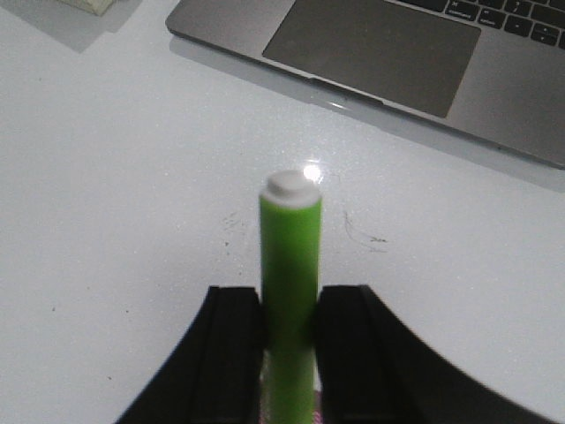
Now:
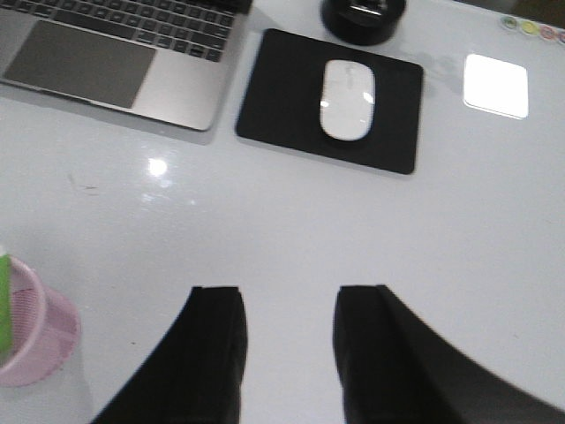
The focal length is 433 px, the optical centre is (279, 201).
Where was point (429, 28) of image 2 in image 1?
out of view
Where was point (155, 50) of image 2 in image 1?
[479, 31]
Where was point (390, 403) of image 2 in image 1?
on the gripper
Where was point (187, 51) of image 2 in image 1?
[529, 34]
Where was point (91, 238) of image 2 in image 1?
hidden
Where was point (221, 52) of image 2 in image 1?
out of view
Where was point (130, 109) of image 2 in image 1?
[444, 119]
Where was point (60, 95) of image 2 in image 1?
[337, 89]
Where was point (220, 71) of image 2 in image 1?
out of view
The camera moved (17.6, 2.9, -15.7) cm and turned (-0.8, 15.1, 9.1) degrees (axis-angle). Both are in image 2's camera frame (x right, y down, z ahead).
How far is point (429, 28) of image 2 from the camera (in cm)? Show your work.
In image 1: out of view, so can't triangulate
Depth by eye: about 59.0 cm
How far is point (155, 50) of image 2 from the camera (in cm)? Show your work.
In image 1: (479, 31)
Lens distortion: small
Corrected for the turn = (479, 31) rotated by (0.8, -15.1, -9.1) degrees = (327, 18)
Shift in x = 327 - 155 = 172 px
Pixels from centre = 327 - 279 = 48 px
Depth = (focal length * move right - pixels from centre * move ahead) / shift = (433 * 17.6 - 48 * (-15.7)) / 172 = (7620.8 - (-753.6)) / 172 = 8374.4 / 172 = 48.7 cm
